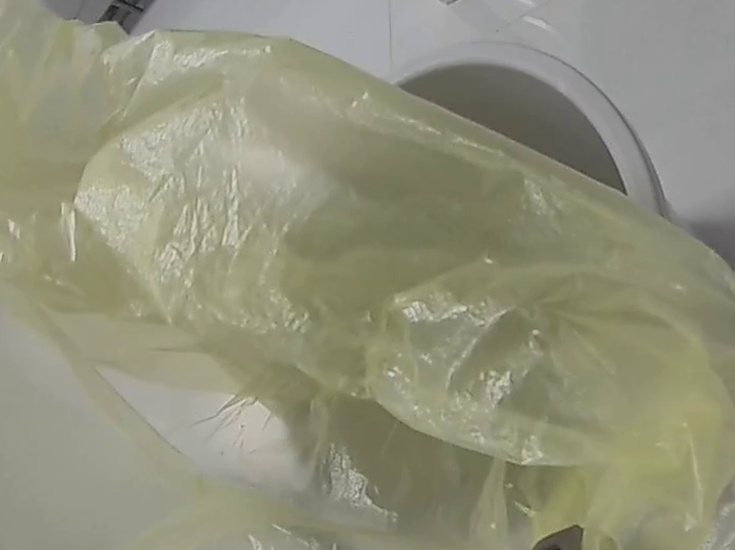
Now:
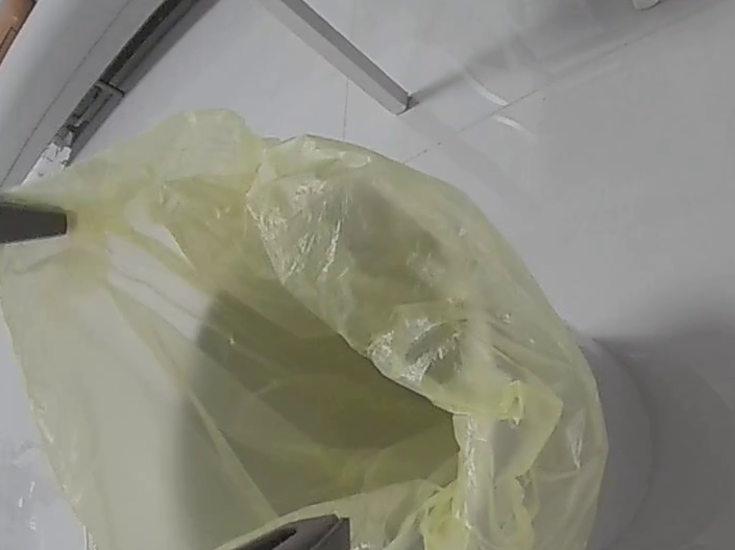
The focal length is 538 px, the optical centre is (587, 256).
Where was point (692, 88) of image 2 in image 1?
out of view
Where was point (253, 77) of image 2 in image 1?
out of view
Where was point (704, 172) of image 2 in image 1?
out of view
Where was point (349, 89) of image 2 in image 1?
out of view
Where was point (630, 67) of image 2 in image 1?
out of view
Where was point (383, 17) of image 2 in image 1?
out of view
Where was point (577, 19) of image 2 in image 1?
out of view
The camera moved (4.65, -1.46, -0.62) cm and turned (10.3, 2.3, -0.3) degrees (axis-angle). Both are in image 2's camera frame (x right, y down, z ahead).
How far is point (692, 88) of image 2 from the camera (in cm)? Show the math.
Match in image 1: out of view, so can't triangulate
Depth ~ 47.2 cm
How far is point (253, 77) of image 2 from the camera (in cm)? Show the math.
Match in image 1: out of view, so can't triangulate
Depth ~ 92.0 cm
